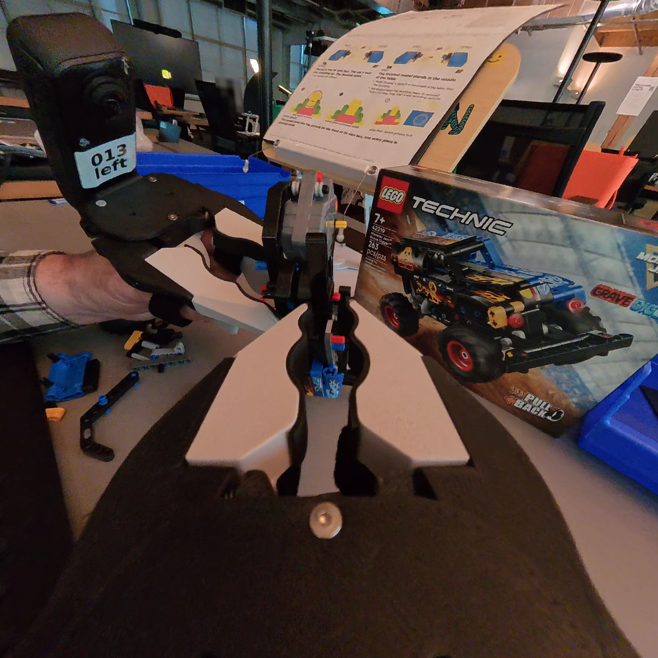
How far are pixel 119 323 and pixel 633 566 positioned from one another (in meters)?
0.50

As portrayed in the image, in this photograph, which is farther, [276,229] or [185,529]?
[276,229]

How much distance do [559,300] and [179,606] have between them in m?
0.29

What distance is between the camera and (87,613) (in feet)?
0.13

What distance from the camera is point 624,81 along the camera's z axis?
4.19 metres

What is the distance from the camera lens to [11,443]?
191mm

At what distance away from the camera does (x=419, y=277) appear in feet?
0.97

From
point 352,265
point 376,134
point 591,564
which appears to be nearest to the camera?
point 591,564

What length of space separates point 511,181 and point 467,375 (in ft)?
3.87

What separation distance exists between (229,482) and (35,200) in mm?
852

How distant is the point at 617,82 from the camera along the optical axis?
422.2 centimetres

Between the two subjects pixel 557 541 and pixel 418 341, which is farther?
pixel 418 341

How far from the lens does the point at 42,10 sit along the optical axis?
4431 mm

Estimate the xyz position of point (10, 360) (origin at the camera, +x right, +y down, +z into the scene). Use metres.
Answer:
(-0.284, 0.028, 0.247)

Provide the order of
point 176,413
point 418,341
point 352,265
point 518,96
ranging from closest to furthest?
point 176,413 → point 418,341 → point 352,265 → point 518,96

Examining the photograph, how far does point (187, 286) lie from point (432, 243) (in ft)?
0.73

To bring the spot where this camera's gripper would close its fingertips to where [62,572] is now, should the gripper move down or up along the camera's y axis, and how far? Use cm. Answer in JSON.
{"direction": "down", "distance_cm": 14.7}

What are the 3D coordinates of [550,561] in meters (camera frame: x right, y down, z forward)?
(0.038, 0.040, 0.048)

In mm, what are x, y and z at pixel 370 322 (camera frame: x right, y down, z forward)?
(17, -3, 112)

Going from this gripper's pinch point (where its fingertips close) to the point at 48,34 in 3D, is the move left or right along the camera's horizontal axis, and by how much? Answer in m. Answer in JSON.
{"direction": "left", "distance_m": 0.118}

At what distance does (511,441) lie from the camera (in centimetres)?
6.8

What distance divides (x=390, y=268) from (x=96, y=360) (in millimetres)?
317

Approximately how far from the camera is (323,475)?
0.22m

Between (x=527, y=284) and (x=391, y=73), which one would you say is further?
(x=391, y=73)

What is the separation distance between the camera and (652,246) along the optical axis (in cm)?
18.1

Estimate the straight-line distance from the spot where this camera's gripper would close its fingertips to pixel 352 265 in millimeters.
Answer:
383

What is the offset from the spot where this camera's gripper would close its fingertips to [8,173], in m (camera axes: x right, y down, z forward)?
(-0.645, -0.297, 0.402)
